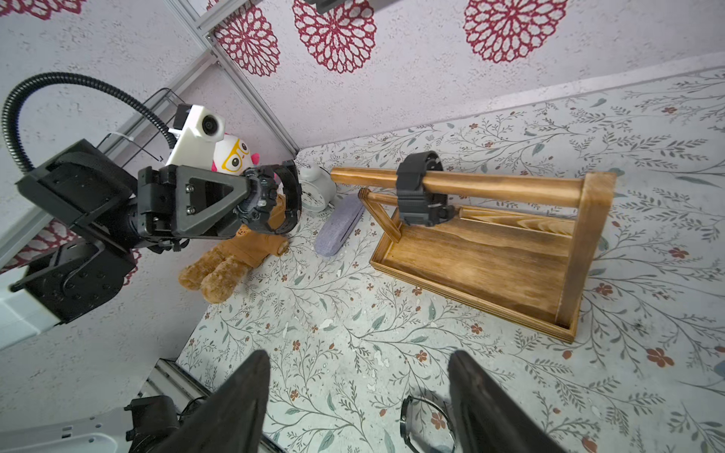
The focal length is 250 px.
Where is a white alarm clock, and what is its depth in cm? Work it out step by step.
Pixel: (315, 181)
Edges: (314, 165), (321, 211)
Size in the image = √((321 − 314)² + (211 − 165)²) = 47 px
Actual size ≈ 11.7 cm
Distance from the camera = focal length × actual size / size in the image = 250 × 11.7 / 47 = 62.2 cm
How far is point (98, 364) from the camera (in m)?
0.57
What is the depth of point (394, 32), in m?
0.56
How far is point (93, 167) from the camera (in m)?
0.26
